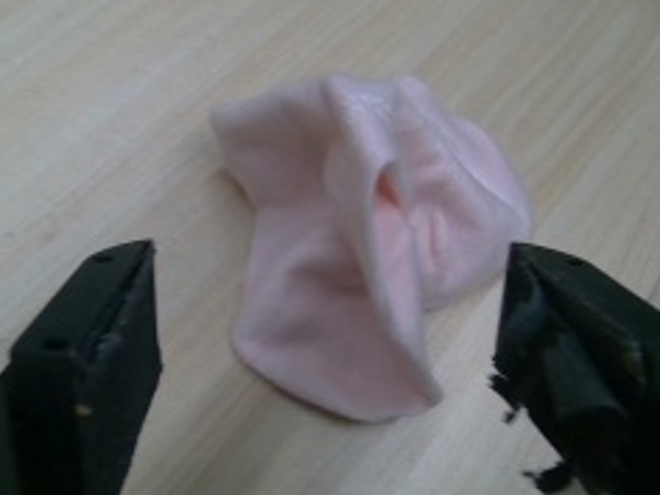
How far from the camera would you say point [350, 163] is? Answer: 13.6 cm
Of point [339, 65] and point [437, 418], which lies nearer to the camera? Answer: point [437, 418]
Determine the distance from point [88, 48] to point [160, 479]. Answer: 13.0 cm
